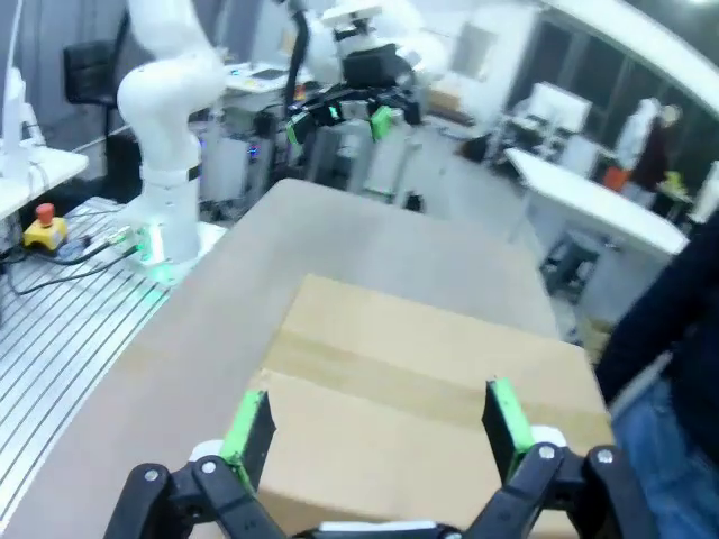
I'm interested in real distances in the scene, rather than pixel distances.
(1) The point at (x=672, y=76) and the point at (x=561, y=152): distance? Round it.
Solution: Around 281 centimeters, point to point.
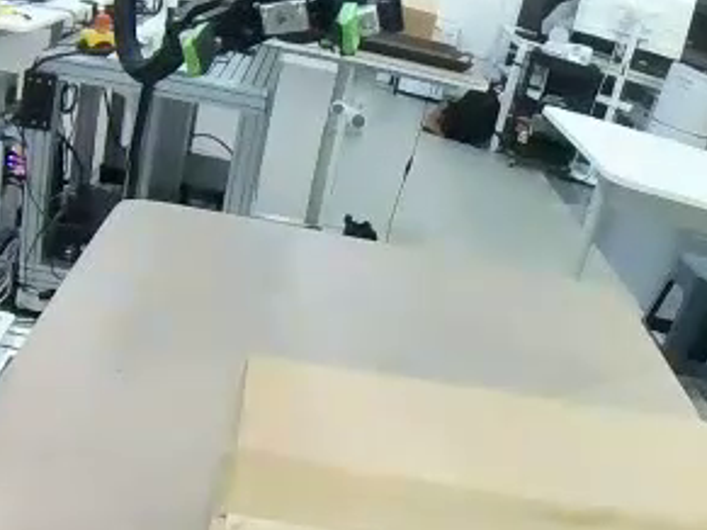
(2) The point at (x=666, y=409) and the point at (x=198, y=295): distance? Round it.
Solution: Around 44 centimeters, point to point.
